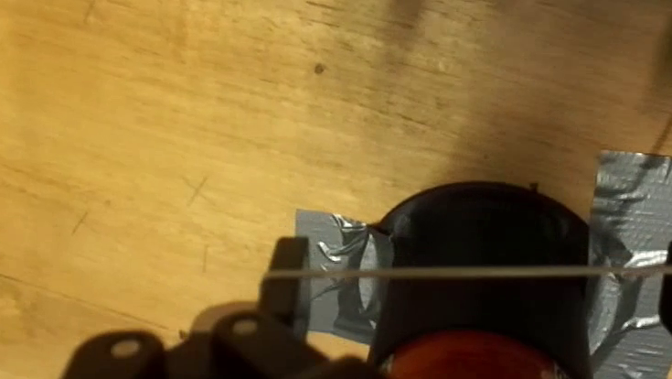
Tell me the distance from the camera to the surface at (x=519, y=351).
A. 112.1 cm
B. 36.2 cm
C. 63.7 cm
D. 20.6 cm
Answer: D
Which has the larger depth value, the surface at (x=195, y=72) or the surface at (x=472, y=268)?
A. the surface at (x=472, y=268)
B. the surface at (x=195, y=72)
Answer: B
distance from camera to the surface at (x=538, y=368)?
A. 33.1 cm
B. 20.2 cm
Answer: B
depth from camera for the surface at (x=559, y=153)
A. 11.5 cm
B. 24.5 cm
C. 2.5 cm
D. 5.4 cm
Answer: B
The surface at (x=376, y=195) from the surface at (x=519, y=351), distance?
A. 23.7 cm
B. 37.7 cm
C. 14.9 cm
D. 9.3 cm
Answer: D
